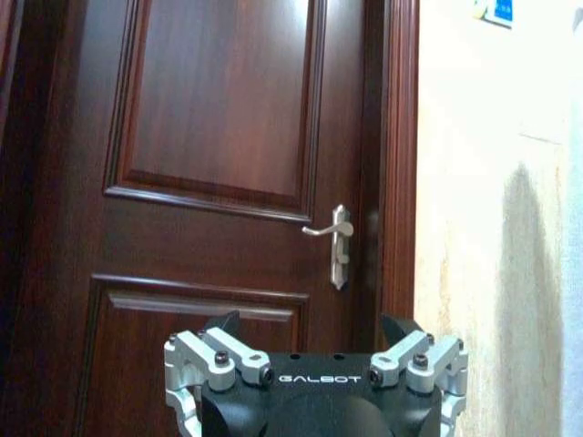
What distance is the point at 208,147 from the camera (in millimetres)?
654

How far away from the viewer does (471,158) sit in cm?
69.2

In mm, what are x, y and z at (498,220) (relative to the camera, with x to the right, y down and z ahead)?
(474, 0, 692)

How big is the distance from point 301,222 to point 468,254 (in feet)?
1.249

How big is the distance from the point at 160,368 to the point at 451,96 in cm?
78.8

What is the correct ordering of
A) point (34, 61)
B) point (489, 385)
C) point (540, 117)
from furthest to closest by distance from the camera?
point (540, 117)
point (489, 385)
point (34, 61)

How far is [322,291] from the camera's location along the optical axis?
686mm

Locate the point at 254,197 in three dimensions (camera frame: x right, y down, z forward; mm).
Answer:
(-97, -41, 670)

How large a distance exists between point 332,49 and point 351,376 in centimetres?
72.4

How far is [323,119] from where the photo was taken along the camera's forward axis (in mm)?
723

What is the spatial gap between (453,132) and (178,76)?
63.5cm

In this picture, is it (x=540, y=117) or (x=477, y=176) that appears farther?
(x=540, y=117)

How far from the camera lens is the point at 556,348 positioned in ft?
2.261

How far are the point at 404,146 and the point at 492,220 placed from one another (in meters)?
0.260

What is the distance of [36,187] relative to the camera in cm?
56.2

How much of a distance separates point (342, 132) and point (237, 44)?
0.294m

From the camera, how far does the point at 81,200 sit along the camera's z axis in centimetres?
58.8

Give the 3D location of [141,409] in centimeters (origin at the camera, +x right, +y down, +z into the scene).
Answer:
(-31.1, 28.2, 58.3)

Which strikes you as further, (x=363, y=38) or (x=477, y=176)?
(x=363, y=38)

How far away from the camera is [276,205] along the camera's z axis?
68.0 centimetres

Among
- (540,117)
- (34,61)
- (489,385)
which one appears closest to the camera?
(34,61)

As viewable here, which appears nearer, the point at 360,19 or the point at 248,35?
the point at 248,35

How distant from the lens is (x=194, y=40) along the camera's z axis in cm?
66.6
